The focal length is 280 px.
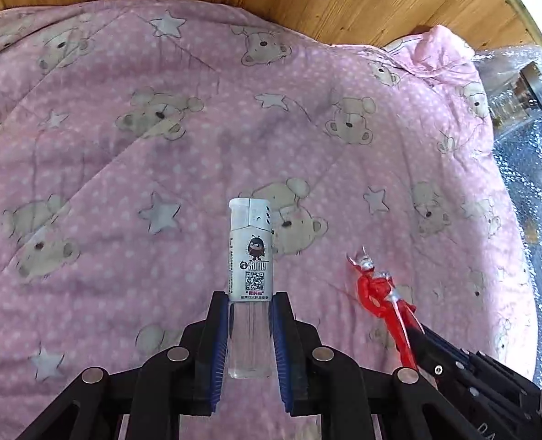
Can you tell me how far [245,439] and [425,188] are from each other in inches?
11.23

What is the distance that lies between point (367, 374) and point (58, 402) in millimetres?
90

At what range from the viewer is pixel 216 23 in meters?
0.197

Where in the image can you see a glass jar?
(524, 96)

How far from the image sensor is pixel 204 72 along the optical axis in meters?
0.212

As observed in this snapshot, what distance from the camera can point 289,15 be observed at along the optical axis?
0.804 ft

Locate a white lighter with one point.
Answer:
(250, 256)

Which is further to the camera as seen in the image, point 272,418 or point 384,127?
point 384,127

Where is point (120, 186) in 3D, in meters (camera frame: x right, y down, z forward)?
(-0.101, -0.023, 0.170)

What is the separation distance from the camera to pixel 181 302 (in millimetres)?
166

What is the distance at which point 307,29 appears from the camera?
10.52 inches

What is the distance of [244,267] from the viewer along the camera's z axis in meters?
0.122

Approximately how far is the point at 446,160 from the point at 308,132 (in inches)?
7.78

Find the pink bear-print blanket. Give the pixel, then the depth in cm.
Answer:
[158,137], 18.5 cm

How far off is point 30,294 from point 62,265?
33 millimetres

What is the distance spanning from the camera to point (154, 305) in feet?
0.523

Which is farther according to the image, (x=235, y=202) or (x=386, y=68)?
(x=386, y=68)

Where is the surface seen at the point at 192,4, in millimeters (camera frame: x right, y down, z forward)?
(-64, -188, 184)

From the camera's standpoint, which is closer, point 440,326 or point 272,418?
point 272,418

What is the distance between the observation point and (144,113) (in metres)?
0.186
